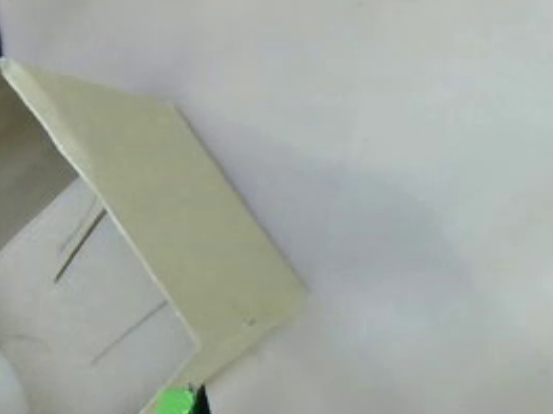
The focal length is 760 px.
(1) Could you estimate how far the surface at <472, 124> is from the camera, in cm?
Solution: 23.0
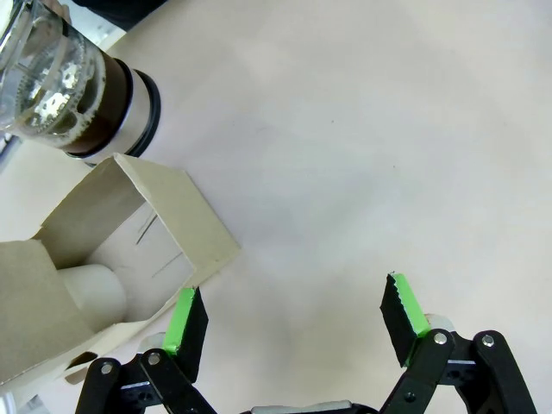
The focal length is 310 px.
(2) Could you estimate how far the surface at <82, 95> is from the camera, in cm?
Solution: 17.2
